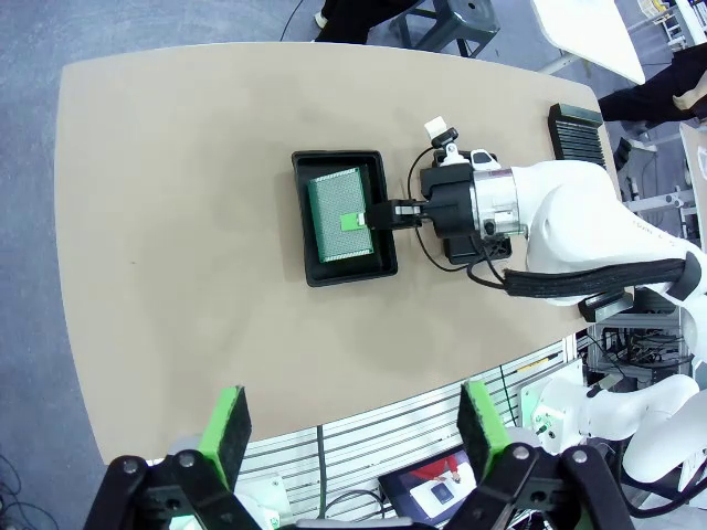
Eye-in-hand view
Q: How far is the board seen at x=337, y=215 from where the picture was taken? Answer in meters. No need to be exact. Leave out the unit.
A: 0.54
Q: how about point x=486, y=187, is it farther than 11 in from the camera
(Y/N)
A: Y.
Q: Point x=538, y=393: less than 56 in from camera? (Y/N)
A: Y.
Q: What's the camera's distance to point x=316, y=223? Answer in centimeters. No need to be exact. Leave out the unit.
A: 56
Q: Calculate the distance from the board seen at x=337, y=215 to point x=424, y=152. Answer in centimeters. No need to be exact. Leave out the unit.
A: 20
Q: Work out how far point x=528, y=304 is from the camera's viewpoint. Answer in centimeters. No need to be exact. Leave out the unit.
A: 72
